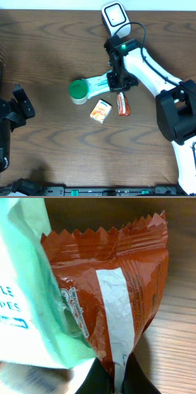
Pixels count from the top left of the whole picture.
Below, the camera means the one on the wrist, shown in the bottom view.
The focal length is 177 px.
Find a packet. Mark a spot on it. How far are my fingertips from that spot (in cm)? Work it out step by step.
Where the fingertips would meet: pixel (111, 360), depth ~ 9.5 cm
Packet: pixel (121, 290), depth ~ 7.3 cm
Ahead = object depth - fingertip depth = 7.3 - 9.5 = -2.2 cm
Right of the fingertips ~ 0.4 cm
Down from the fingertips ~ -3.7 cm
Straight-line distance = sqrt(ahead**2 + right**2 + down**2) = sqrt((-2.2)**2 + 0.4**2 + (-3.7)**2) = 4.3 cm
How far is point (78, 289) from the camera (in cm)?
7.4
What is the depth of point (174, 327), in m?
0.105
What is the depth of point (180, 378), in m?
0.130
